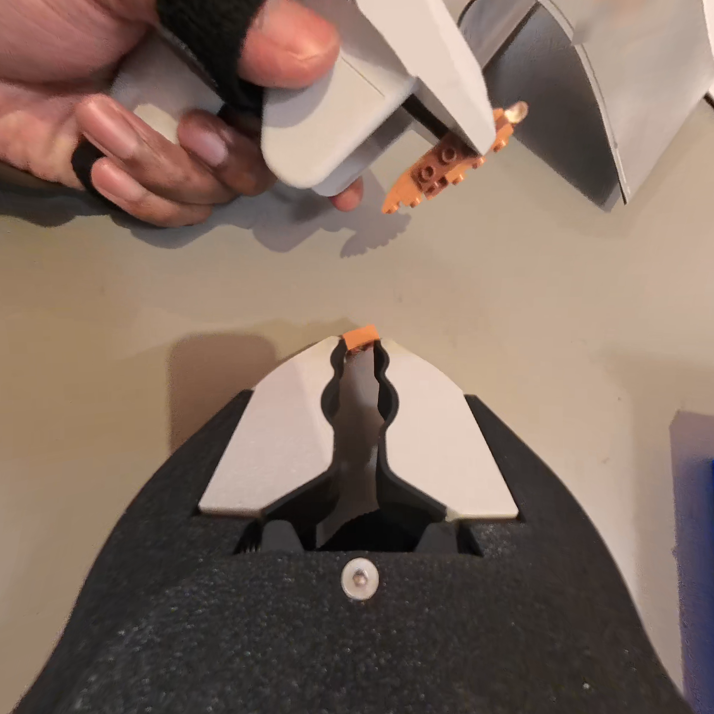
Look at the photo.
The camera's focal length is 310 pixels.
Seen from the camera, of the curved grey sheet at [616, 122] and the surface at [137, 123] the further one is the curved grey sheet at [616, 122].
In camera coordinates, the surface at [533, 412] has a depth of 16.9 cm.
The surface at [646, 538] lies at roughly 16.4 cm from the camera.
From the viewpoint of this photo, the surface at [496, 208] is 18.9 cm away.
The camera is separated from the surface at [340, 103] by 9.2 cm.
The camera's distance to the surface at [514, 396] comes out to 16.9 cm.
